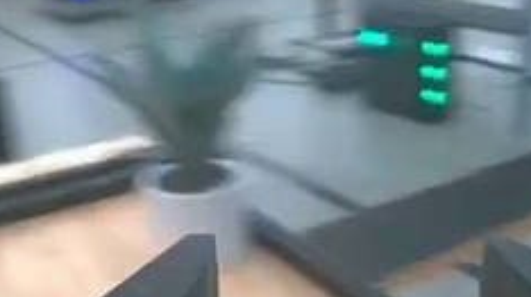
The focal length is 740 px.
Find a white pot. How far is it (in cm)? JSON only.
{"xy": [212, 211], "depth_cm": 66.9}
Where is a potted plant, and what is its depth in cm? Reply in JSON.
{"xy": [182, 94], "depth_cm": 64.4}
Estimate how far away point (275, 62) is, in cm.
509.7
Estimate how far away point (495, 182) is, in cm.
308.1
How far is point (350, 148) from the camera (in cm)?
356.0
